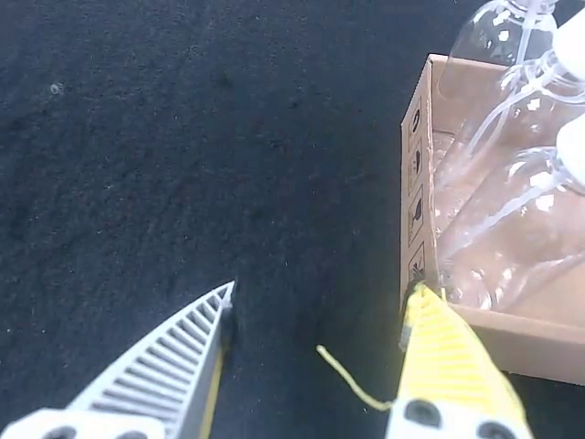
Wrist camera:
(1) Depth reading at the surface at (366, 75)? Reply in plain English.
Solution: The camera is 11.8in from the surface at (366, 75).
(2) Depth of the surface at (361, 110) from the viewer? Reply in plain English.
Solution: The camera is 11.0in from the surface at (361, 110).
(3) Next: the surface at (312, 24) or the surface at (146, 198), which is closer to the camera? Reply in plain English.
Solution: The surface at (146, 198), by the look of it.
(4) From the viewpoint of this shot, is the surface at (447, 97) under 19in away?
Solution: Yes.
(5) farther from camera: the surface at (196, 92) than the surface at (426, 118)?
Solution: Yes.
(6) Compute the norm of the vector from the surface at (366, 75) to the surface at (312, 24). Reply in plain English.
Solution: I'd say 2.8in.
